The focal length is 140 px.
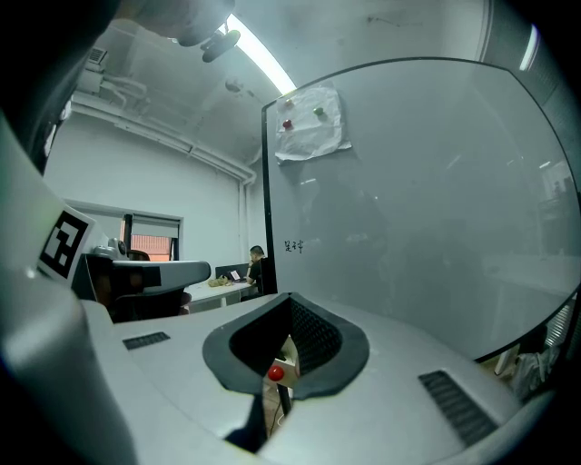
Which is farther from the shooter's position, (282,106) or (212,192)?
(212,192)

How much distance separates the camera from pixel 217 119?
6.384 ft

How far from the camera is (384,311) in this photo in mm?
212

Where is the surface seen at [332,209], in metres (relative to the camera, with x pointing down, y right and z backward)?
(-0.043, 0.092, -0.284)

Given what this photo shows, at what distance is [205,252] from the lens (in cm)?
205.4

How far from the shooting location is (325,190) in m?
0.294

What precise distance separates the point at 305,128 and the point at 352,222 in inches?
11.36

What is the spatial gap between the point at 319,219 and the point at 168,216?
237.2cm

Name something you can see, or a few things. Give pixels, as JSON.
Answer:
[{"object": "red knob", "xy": [274, 371]}]

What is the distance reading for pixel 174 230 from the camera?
182.2 centimetres

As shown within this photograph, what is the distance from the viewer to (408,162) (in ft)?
0.690

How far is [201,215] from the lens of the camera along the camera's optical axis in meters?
2.102

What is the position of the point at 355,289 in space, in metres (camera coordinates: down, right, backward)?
(0.120, 0.131, -0.246)

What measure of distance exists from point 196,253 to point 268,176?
2.167 metres

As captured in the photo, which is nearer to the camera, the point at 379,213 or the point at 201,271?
the point at 201,271

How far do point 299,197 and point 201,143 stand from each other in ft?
8.200

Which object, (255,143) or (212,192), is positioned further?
(255,143)

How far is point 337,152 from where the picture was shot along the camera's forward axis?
11.22 inches
